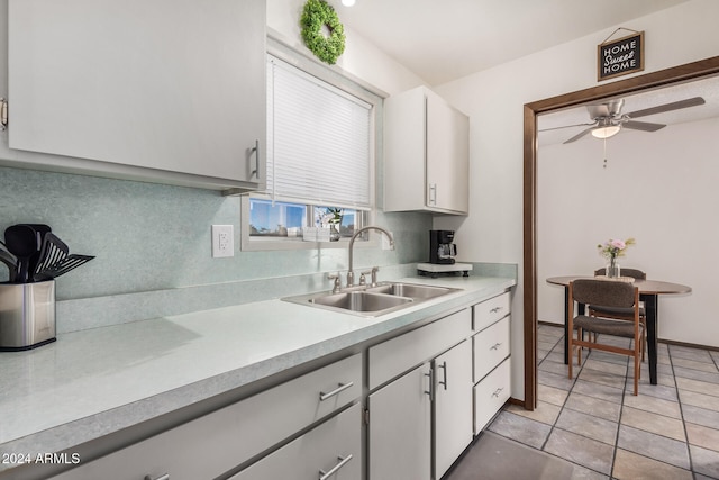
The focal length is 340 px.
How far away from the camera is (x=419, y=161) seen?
2.17m

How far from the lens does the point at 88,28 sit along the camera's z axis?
823 millimetres

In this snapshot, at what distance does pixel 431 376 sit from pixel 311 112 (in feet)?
4.78

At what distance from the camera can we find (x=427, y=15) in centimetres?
195

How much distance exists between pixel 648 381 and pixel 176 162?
3774mm

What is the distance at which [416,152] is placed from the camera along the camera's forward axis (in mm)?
2189

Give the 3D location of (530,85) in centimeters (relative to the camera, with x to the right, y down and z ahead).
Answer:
(120, -107, 239)

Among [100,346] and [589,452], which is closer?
[100,346]

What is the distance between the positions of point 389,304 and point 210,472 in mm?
1117

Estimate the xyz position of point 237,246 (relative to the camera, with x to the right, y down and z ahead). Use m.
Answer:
(-0.53, 0.03, 1.50)

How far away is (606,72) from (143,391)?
273 centimetres

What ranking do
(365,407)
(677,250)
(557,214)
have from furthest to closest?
(557,214) > (677,250) > (365,407)

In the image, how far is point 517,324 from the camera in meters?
2.44

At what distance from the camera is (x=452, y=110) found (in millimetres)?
2420

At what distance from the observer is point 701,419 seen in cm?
224

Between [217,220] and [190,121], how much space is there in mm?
498

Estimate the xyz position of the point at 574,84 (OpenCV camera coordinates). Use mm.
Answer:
(1400, -1009, 2227)

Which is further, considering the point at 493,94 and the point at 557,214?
the point at 557,214

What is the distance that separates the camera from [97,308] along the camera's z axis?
1069mm

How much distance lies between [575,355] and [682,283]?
1498 mm

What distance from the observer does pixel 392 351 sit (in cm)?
126

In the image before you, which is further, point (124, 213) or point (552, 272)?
point (552, 272)

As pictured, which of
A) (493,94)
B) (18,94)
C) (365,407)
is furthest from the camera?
(493,94)
